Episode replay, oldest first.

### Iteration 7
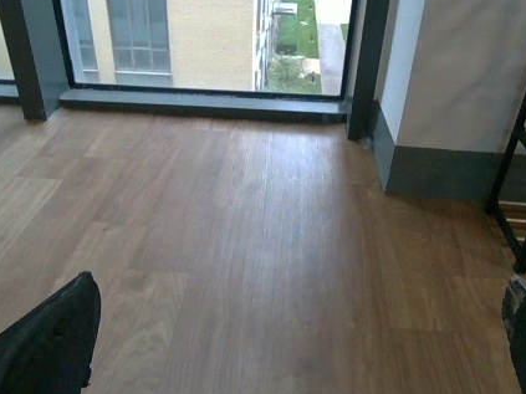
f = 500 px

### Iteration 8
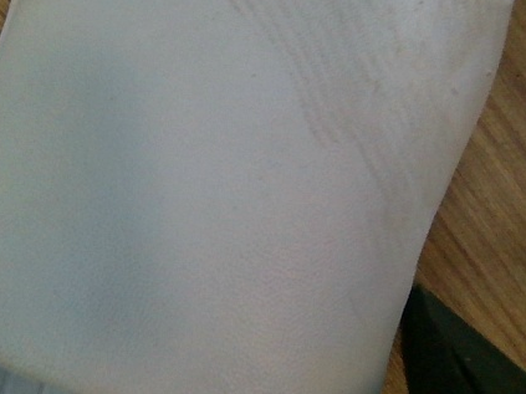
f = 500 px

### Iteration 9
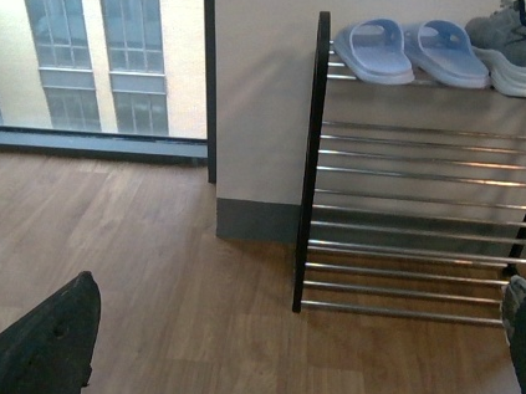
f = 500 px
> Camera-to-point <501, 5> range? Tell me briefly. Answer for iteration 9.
81.1 cm or so.
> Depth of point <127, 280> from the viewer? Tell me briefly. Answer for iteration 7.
I'd say 80.0 cm.
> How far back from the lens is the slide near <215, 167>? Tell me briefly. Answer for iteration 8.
Maybe 7.1 cm.
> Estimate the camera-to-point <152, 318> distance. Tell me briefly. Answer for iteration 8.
Approximately 6.6 cm.
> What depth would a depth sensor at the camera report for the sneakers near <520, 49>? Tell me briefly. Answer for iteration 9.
Looks like 68.8 cm.
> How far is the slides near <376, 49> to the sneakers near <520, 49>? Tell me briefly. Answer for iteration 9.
Roughly 20.0 cm in a straight line.
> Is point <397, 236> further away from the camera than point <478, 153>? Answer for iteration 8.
No.
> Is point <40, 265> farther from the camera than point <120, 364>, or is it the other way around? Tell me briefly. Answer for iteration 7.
It's point <40, 265>.
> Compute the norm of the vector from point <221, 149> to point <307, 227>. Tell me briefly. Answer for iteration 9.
Around 25.9 cm.
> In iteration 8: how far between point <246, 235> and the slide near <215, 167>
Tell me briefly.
Just about 1.1 cm.
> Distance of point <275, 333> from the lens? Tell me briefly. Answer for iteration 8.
Depth: 7.0 cm.
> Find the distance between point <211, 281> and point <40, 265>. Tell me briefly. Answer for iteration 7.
Straight line: 29.6 cm.
